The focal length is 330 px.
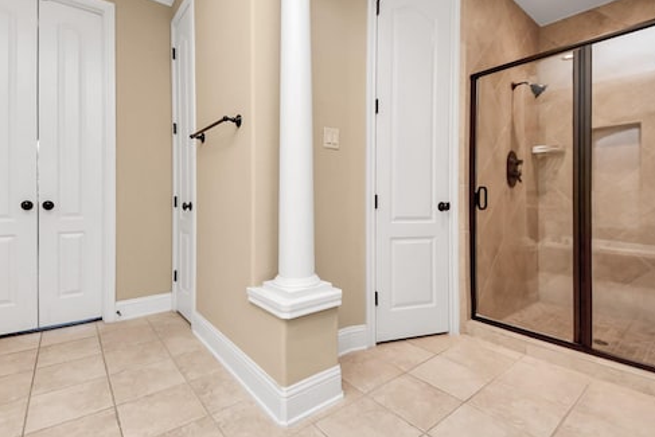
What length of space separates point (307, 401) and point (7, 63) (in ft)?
8.99

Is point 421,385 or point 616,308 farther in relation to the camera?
point 616,308

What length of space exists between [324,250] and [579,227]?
1511 mm

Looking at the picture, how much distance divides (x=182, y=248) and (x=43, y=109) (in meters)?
1.33

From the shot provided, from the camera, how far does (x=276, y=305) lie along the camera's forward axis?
1413 millimetres

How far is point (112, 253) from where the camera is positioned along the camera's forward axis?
248cm

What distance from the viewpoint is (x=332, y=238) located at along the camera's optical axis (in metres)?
1.95

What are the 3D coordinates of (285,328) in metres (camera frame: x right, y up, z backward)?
(-0.18, -0.45, -1.42)

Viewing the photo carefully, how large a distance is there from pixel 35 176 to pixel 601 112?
4305 mm

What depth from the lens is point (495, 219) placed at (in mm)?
2612

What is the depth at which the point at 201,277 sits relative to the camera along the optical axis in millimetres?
2209

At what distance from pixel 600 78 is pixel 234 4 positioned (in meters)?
2.83

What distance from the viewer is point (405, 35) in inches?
81.9

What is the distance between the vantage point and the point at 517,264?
113 inches

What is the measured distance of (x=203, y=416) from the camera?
145 cm

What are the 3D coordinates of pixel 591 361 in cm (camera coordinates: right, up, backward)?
(138, -74, -184)

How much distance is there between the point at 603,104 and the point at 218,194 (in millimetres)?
3114

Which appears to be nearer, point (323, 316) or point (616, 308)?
point (323, 316)

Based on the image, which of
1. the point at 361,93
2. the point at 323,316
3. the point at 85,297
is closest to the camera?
the point at 323,316

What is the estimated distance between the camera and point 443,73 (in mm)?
2200

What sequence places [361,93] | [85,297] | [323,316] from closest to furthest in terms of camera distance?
[323,316] < [361,93] < [85,297]

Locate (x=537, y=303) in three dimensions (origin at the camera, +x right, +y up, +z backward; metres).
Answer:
(1.80, -0.71, -2.95)

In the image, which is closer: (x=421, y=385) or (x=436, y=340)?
(x=421, y=385)
